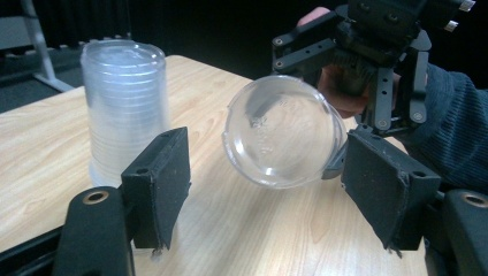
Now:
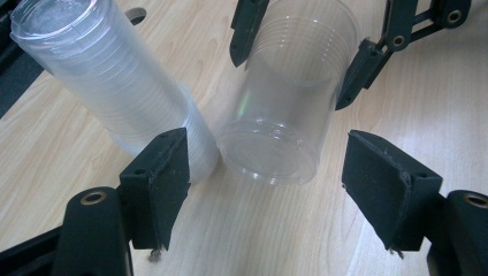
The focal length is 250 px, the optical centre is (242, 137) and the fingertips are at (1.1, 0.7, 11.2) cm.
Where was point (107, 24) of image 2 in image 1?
[155, 76]
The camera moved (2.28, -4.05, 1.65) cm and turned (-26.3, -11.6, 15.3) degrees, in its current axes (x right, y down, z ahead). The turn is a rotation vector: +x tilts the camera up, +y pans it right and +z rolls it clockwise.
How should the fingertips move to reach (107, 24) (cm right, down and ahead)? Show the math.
Match in image 1: (155, 76)
Lens distortion: small
Without the rotation = (155, 76) rotated by (26.3, 11.6, -15.3) degrees = (164, -36)
Disparity in y = -36 − 24 = -60 px
Pixels from centre = -36 − 137 = -173 px
Depth = (focal length × move down − pixels from centre × move ahead) / disparity = (250 × (-4.05) − (-173) × 1.65) / (-60) = (-1012.5 − (-285.45)) / (-60) = -727.05 / (-60) = 12.1 cm
Right of the camera = (x − centre x) × depth / focal length = (107 − 242) × 12.1 / 250 = -6.5 cm
Down from the camera = (y − centre y) × depth / focal length = (24 − 137) × 12.1 / 250 = -5.5 cm
Offset = (right, down, depth) − fingertips = (-6.5, -5.5, 12.1) − (1.1, 0.7, 11.2) = (-7.6, -6.2, 0.9) cm
If I closed now, would that point be between the fingertips? no
